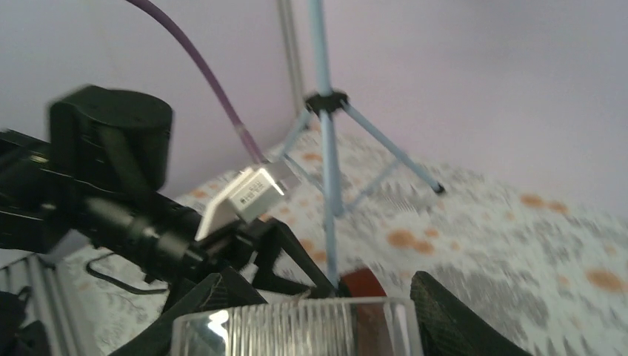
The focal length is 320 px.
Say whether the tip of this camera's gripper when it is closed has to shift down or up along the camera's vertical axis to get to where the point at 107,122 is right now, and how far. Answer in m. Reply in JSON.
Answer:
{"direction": "up", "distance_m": 0.070}

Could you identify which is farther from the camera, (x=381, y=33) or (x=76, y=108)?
(x=381, y=33)

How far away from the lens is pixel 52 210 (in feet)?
0.734

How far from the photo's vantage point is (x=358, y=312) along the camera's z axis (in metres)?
0.065

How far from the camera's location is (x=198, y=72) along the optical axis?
73.5cm

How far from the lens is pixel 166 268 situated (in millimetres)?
227

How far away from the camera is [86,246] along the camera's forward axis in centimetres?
63.7

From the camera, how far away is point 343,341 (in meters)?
0.063

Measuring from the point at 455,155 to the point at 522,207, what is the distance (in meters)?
0.174

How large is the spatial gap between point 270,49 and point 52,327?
2.424ft

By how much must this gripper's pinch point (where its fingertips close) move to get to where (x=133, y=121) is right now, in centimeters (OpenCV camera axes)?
(-11.9, -7.2, 10.7)

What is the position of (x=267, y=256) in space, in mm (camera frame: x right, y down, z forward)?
(-44, 69, 293)

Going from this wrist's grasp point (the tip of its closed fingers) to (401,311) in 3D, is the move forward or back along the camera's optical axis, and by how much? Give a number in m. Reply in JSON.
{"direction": "back", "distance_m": 0.028}

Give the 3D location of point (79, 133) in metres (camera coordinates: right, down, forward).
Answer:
(-0.152, -0.030, 0.203)

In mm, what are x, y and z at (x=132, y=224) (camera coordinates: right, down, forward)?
(-134, 32, 231)

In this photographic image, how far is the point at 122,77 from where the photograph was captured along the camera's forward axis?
0.632 metres

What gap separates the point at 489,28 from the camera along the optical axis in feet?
1.754

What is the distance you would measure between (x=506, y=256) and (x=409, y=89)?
0.395 meters

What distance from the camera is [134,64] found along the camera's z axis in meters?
0.640

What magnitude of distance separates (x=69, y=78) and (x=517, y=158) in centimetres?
84.8

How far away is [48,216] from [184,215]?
0.090m

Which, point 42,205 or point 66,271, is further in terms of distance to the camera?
point 66,271

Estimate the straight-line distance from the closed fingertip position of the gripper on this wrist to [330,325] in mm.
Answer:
32

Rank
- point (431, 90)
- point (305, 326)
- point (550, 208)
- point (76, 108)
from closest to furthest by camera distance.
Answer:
point (305, 326)
point (76, 108)
point (550, 208)
point (431, 90)

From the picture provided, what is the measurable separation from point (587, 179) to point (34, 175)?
2.409 ft

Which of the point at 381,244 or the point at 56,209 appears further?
the point at 381,244

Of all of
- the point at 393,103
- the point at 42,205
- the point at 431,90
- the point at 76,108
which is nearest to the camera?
the point at 76,108
